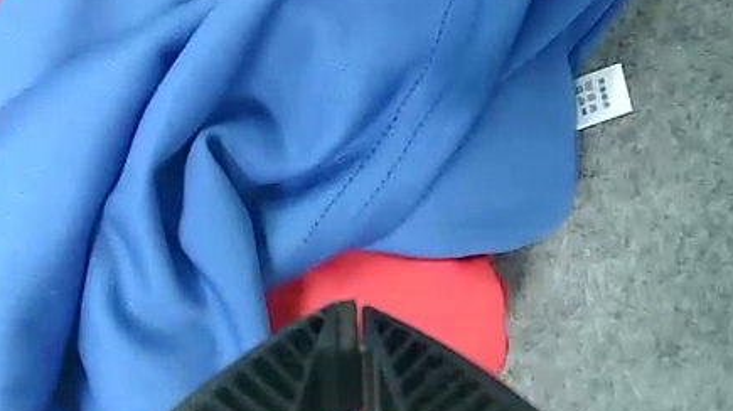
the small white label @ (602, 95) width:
0.014 metres.
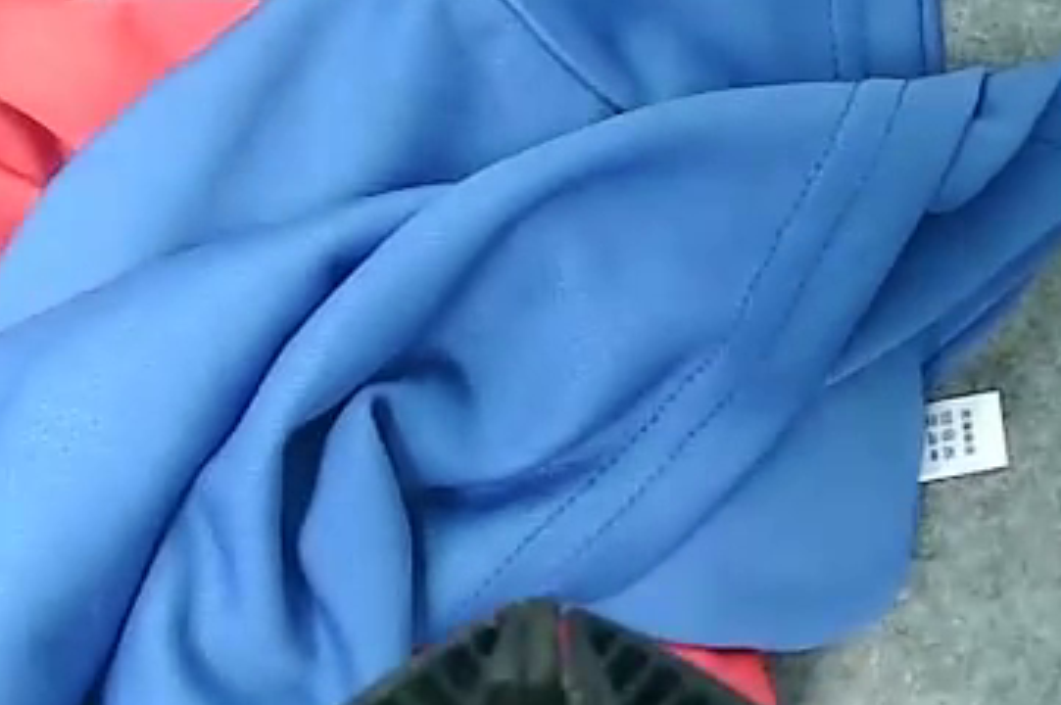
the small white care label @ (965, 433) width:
0.014 metres.
